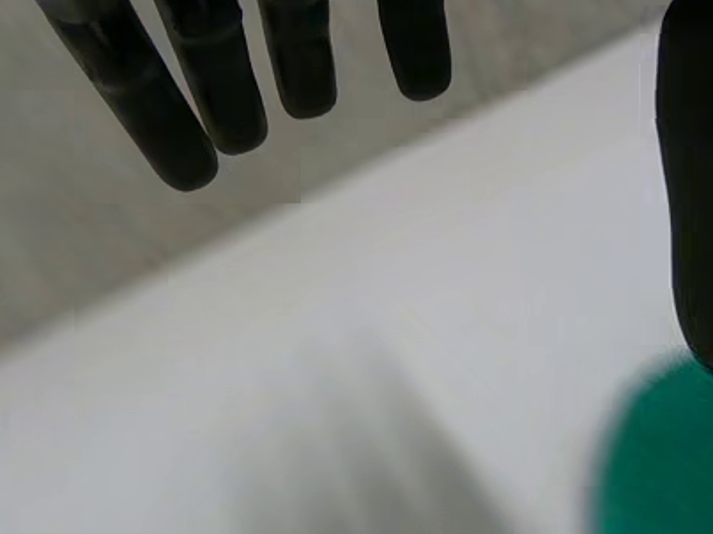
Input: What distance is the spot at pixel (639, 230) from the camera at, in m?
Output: 0.396
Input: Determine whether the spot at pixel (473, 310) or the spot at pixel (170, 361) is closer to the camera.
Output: spot at pixel (473, 310)
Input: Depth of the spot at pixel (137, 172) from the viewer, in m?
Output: 0.577
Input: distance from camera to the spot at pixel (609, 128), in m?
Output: 0.510
